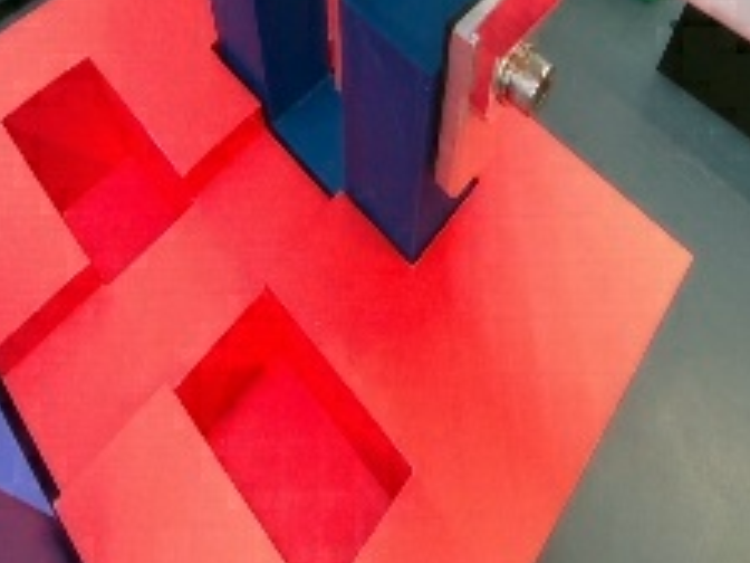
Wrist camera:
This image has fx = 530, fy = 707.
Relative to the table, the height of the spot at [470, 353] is 5 centimeters.
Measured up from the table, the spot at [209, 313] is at 4 centimeters.
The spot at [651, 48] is 0 centimeters above the table.
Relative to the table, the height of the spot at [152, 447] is 5 centimeters.
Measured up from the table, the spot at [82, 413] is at 4 centimeters.
